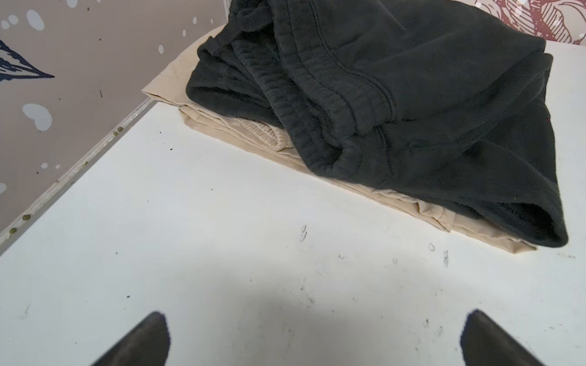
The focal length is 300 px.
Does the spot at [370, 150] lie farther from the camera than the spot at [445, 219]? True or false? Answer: false
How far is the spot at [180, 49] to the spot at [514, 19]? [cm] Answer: 48.1 cm
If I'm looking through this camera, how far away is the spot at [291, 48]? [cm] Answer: 19.5 cm
